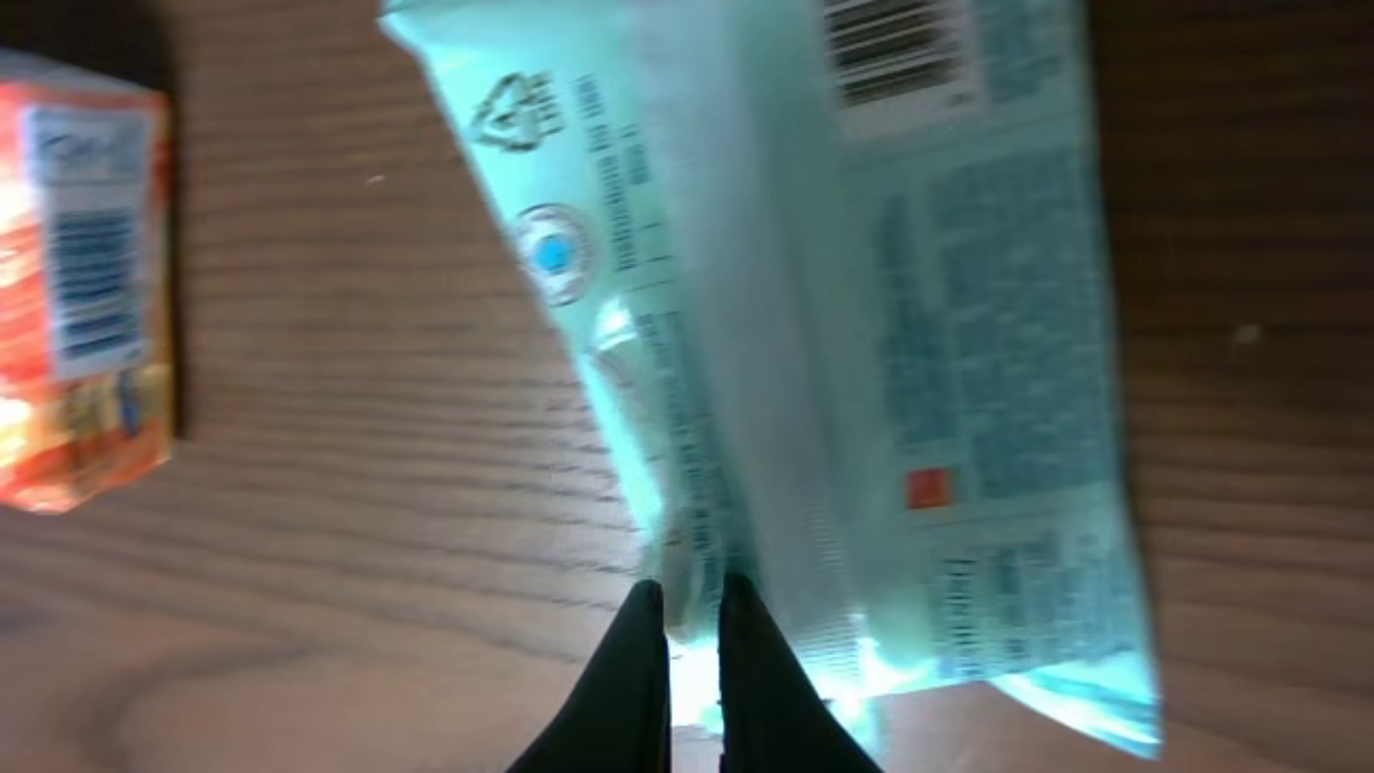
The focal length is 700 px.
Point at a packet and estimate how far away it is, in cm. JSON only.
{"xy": [82, 121], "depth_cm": 10.6}
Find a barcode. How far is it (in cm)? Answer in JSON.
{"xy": [93, 237], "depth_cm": 11.3}
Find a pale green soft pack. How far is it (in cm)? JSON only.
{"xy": [788, 174], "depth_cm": 8.0}
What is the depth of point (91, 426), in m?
0.123
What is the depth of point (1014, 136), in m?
0.076
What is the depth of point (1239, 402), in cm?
9.5
